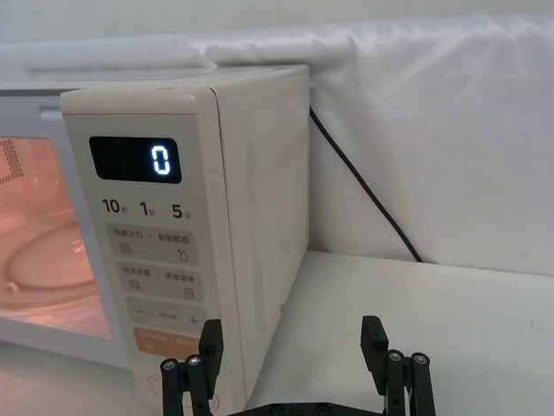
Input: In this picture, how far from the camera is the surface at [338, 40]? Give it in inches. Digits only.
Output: 15.6
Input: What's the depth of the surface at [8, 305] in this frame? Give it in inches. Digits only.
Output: 13.5
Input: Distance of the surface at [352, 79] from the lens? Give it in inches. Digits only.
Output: 16.1
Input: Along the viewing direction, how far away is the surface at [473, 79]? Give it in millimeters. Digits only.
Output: 374
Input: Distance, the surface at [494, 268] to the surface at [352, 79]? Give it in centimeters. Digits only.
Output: 30.9
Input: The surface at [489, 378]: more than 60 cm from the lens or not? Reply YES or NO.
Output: NO
